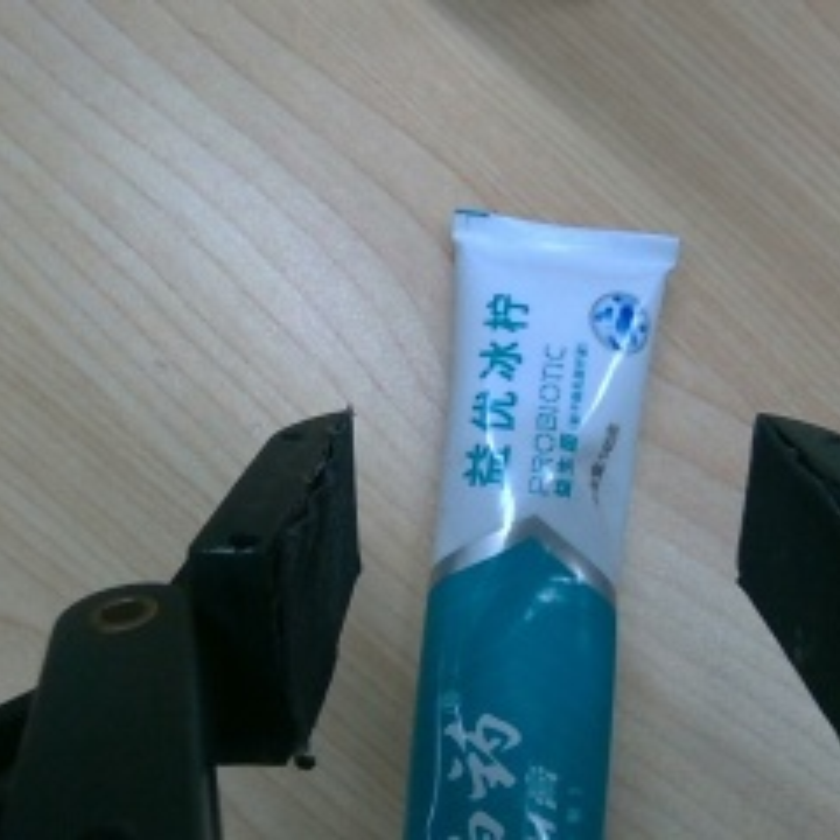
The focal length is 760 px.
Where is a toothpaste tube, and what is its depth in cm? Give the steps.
Location: (554, 285)
Edge pixels: (437, 524), (622, 540)
Size in pixels = √((622 − 437)² + (540 − 524)²) = 186 px
Real size ≈ 3.5 cm
Depth = focal length × real size ÷ size in pixels = 760 × 3.5 ÷ 186 = 14.3 cm
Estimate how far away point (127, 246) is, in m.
0.159
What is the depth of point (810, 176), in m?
0.172
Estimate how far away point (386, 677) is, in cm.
14.5
